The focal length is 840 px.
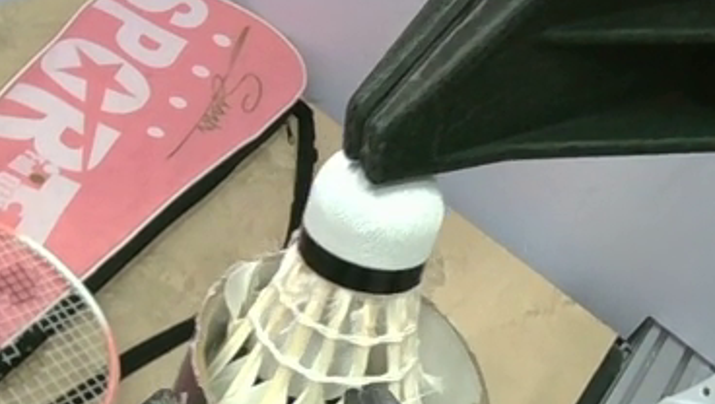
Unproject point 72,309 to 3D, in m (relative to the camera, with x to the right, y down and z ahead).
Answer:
(-0.206, 0.078, 0.592)

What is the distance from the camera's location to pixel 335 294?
0.16m

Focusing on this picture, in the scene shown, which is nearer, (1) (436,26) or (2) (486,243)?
(1) (436,26)

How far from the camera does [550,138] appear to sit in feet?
0.52

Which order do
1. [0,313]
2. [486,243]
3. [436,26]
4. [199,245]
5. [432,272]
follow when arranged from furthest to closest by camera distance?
1. [486,243]
2. [432,272]
3. [199,245]
4. [0,313]
5. [436,26]

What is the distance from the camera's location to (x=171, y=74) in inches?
33.24

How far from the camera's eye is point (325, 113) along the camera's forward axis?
93.5cm

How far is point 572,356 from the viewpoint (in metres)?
0.80

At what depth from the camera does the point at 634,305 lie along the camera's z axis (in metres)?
0.88

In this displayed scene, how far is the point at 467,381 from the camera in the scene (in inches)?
6.81

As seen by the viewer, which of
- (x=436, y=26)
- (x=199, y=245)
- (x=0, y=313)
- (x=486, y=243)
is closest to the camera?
(x=436, y=26)

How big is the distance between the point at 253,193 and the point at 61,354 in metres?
0.28

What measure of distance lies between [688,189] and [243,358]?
724mm

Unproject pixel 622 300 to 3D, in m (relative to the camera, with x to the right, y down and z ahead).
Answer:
(0.279, 0.104, 0.886)

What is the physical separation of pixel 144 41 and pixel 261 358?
756mm

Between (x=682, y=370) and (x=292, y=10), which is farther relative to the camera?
(x=292, y=10)

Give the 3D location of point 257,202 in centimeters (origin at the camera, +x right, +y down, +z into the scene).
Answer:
(-9.5, 0.2, 79.0)

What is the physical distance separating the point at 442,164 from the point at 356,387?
44mm

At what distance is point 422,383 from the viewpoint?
0.549 feet

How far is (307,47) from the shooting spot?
3.211ft

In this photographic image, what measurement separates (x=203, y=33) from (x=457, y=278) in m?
0.39

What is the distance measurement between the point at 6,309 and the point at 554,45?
518mm

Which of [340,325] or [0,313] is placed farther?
[0,313]
